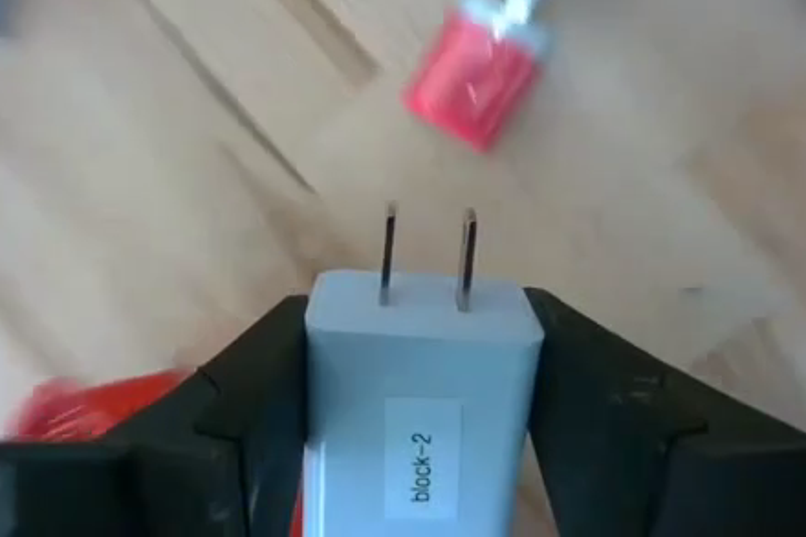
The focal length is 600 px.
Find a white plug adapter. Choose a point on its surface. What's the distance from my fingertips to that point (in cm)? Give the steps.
Where the fingertips would meet: pixel (415, 316), depth ≈ 11.0 cm
White plug adapter: pixel (422, 341), depth ≈ 8.4 cm
Forward = object depth − fingertip depth = 8.4 − 11.0 = -2.6 cm
Right of the fingertips ≈ -0.1 cm
Down from the fingertips ≈ -0.1 cm
Distance = √(forward² + right² + down²) = √((-2.6)² + (-0.1)² + (-0.1)²) = 2.6 cm
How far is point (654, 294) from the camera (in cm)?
17.3
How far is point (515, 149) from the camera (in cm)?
17.9
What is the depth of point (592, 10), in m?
0.17
